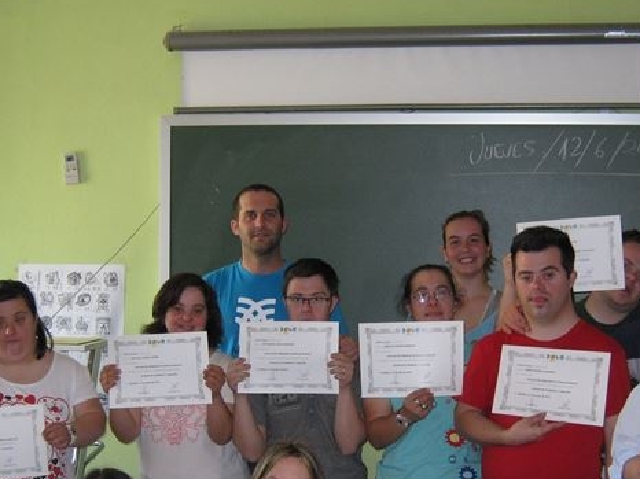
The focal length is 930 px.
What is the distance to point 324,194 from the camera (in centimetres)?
420

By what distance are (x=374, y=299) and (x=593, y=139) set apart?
1191 millimetres

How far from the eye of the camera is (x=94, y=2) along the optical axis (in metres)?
4.55

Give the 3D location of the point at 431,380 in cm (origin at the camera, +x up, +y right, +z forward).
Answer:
(-46, 36, 298)

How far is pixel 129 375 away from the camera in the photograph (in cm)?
311

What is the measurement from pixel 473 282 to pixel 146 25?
2118 millimetres

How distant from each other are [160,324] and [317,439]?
2.20 feet

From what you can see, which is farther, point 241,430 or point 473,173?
point 473,173

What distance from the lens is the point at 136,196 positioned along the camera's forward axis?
14.6 ft

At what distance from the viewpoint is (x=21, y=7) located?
463 centimetres

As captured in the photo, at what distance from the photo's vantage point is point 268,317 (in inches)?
144

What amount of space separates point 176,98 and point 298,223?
0.84m

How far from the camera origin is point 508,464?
274 cm

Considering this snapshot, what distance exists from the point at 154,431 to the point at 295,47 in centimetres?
194

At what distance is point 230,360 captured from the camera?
320 cm

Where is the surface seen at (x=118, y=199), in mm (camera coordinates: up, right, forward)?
(182, -937, 4475)

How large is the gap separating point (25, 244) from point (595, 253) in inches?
107

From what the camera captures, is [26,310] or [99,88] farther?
[99,88]

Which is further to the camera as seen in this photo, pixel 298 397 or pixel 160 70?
pixel 160 70

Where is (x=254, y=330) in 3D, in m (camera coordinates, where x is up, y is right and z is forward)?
(-0.31, -0.22, 3.14)

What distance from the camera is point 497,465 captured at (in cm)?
277
